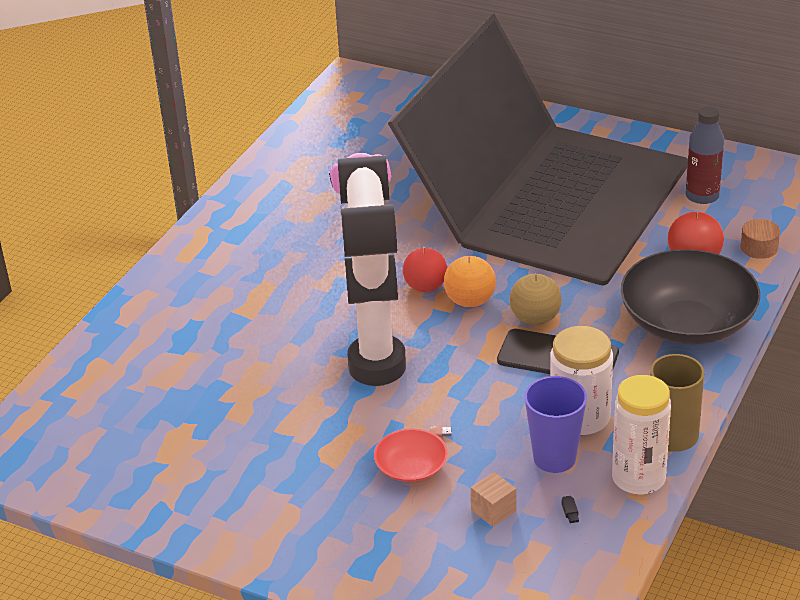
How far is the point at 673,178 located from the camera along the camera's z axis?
8.854 ft

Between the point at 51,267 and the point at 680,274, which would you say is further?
the point at 51,267

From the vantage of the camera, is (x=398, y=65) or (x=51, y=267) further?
(x=51, y=267)

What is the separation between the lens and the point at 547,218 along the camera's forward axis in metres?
2.629

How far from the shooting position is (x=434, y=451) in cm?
224.4

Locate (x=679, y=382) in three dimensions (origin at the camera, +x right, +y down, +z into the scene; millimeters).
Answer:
(364, 107, 2245)

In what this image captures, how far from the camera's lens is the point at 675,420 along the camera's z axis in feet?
7.223

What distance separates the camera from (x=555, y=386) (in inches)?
86.82

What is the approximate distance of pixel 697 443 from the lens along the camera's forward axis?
2.245 m

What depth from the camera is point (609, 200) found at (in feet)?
8.727

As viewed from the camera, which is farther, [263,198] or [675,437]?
[263,198]

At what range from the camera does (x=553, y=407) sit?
7.292 ft

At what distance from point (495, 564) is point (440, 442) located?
20.9 cm

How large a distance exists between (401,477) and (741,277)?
0.606 metres

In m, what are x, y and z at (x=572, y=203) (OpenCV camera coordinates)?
(0.266, -0.149, 2.657)

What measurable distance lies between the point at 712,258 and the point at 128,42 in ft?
9.330

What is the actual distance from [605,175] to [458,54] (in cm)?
29.9
